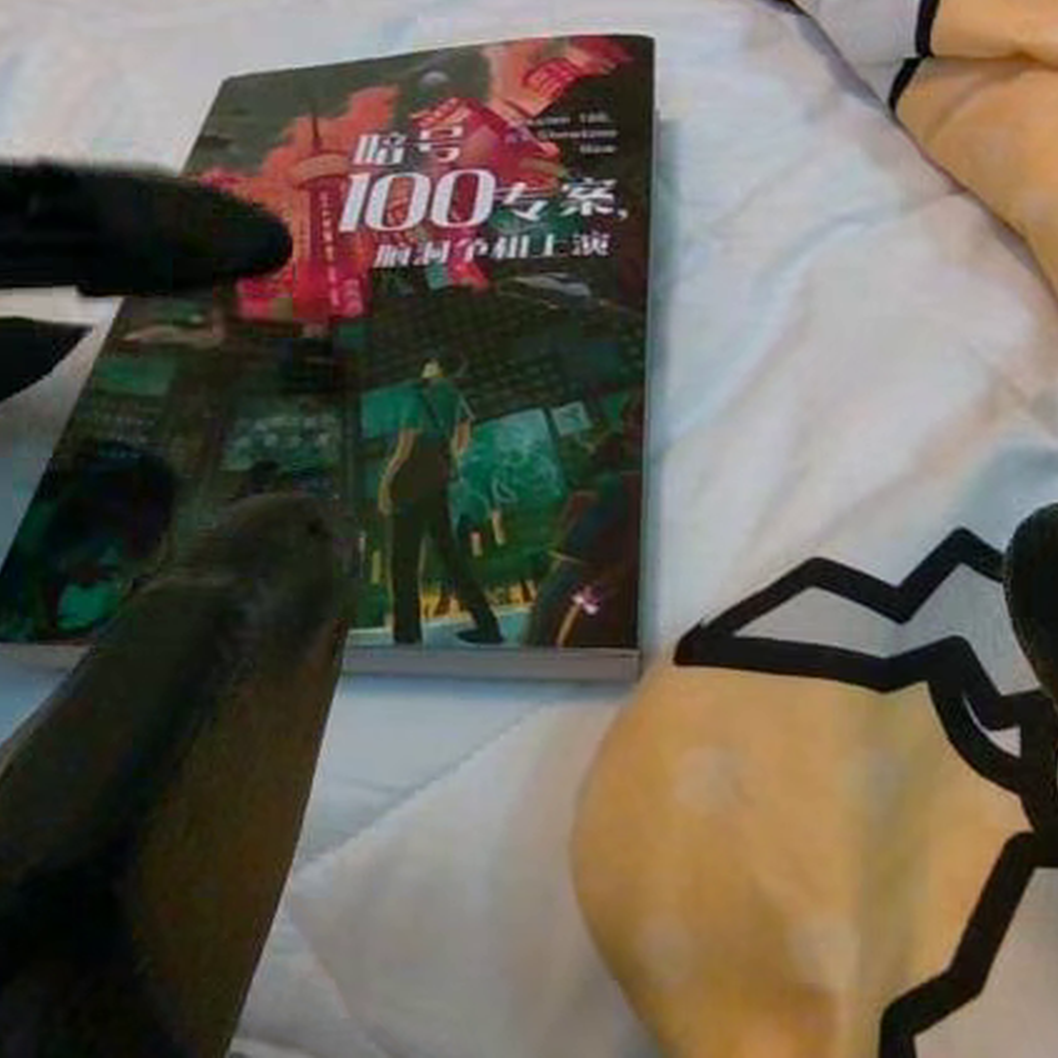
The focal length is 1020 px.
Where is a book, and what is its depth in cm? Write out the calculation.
Pixel: (376, 333)
Edges: (111, 335), (649, 344)
Apparent span = sqrt((649 - 111)**2 + (344 - 335)**2) = 538 px
Physical span ~ 13.8 cm
Depth = focal length * physical span / apparent span = 1020 * 13.8 / 538 = 26.2 cm
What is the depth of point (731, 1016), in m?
0.152
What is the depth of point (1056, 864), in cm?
14.8
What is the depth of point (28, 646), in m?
0.207
